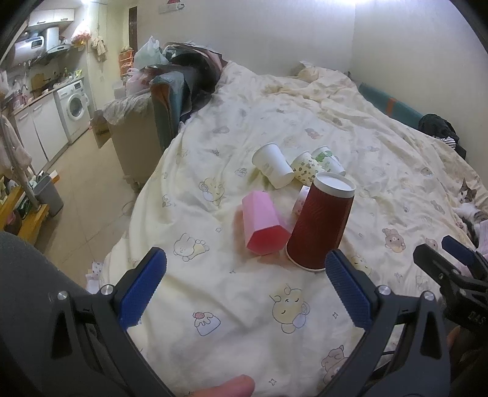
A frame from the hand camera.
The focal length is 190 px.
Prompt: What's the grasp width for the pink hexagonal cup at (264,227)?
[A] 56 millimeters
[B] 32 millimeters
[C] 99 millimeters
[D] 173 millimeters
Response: A

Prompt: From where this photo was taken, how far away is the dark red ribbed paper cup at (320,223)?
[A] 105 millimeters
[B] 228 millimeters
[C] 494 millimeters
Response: B

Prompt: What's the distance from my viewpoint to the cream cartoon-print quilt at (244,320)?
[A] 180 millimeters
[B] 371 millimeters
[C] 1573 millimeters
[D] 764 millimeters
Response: A

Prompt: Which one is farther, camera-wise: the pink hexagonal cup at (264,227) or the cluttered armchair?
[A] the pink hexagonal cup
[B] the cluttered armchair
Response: B

